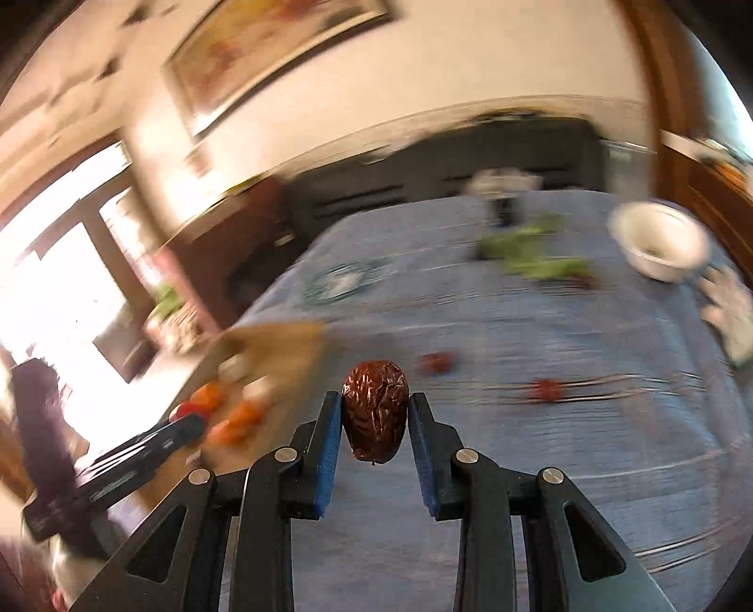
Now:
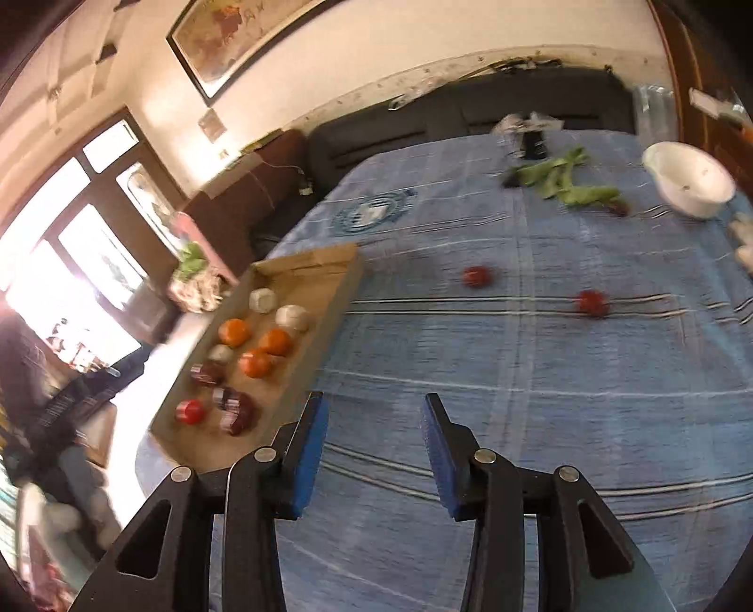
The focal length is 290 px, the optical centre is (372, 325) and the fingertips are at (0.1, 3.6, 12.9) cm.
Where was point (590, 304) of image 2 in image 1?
[544, 390]
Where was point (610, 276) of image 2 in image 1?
[567, 359]
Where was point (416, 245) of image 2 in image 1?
[380, 326]
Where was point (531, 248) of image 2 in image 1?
[492, 331]
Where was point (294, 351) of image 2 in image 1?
[265, 423]
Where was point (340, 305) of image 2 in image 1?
[307, 382]
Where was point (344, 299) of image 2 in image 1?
[310, 376]
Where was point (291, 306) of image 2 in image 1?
[261, 380]
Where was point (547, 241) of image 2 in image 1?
[508, 323]
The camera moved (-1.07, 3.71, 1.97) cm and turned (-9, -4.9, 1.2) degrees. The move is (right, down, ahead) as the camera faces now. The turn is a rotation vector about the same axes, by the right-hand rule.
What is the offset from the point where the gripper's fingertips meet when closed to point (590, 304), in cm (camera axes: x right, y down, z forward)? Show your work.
Match in image 1: (544, 390)
Lens distortion: too large to triangulate
Estimated depth ≈ 17.7 cm
Right of the camera ≈ 16.9 cm
Down from the camera ≈ -1.6 cm
Offset = (right, down, depth) − fingertips = (16.9, -1.6, 17.7) − (0.1, 3.6, 12.9) = (16.8, -5.2, 4.8) cm
Between the fingers? no
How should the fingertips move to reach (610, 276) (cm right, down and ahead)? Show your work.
Match in image 1: (567, 359)
Lens distortion: too large to triangulate
Estimated depth ≈ 18.7 cm
Right of the camera ≈ 20.8 cm
Down from the camera ≈ -4.3 cm
Offset = (right, down, depth) − fingertips = (20.8, -4.3, 18.7) − (0.1, 3.6, 12.9) = (20.7, -7.9, 5.8) cm
Between the fingers? no
